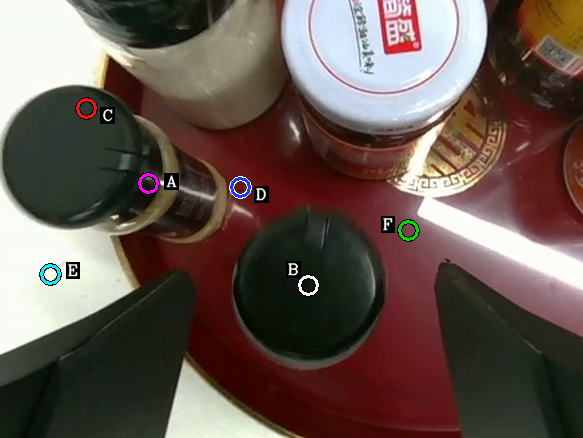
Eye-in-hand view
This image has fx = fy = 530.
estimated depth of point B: 0.136m
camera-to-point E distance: 0.262m
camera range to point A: 0.161m
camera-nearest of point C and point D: point C
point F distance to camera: 0.239m
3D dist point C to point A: 0.027m
